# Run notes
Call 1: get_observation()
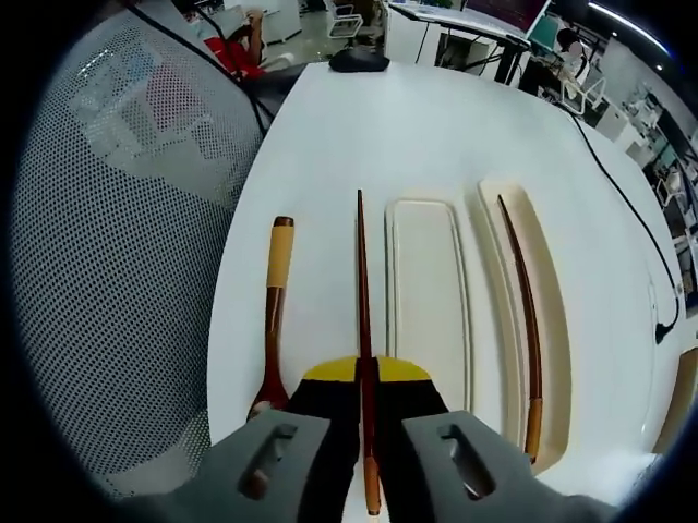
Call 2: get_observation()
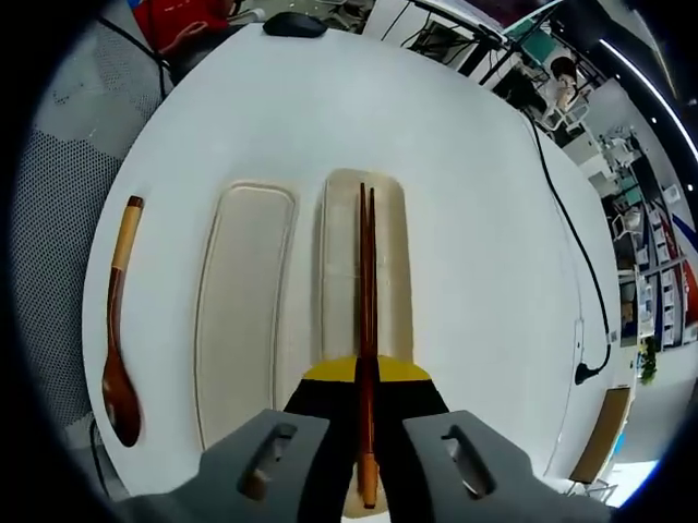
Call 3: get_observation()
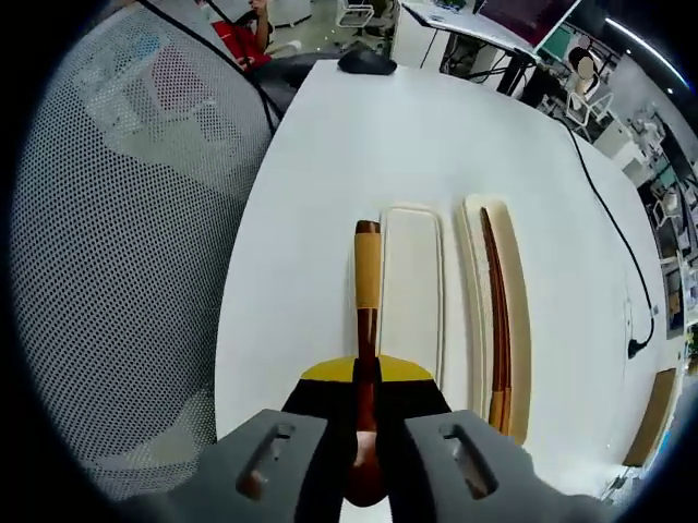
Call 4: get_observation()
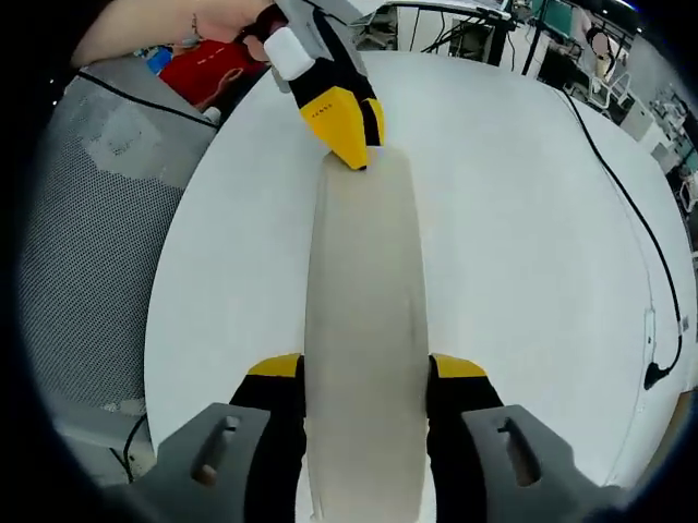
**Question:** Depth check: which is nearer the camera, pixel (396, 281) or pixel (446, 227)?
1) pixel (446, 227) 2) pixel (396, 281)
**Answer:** 2) pixel (396, 281)

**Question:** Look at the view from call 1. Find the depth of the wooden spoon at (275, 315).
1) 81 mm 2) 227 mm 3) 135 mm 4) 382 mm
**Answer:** 3) 135 mm

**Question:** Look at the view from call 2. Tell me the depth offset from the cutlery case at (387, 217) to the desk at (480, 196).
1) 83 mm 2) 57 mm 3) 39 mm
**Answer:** 2) 57 mm

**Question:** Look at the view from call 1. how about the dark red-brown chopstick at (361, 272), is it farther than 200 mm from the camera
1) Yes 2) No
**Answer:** 2) No

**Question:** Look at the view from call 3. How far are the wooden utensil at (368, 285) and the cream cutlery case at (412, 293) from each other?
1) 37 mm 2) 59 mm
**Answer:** 2) 59 mm

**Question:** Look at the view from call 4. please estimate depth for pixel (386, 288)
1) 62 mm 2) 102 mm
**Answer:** 2) 102 mm

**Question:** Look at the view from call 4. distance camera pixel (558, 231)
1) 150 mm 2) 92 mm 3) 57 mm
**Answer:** 1) 150 mm

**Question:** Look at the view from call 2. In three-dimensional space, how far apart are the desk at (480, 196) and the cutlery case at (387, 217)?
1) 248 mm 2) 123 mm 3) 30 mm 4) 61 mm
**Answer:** 2) 123 mm

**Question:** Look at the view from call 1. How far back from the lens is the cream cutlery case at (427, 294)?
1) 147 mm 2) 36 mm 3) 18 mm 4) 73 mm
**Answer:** 1) 147 mm

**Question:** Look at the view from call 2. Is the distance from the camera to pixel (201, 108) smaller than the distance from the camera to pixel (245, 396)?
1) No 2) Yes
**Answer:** 1) No

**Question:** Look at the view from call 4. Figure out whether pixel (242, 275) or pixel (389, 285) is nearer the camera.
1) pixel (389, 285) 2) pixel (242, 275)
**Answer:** 1) pixel (389, 285)

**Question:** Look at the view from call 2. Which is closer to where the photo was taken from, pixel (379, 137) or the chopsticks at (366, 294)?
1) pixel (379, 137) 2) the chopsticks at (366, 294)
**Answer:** 2) the chopsticks at (366, 294)

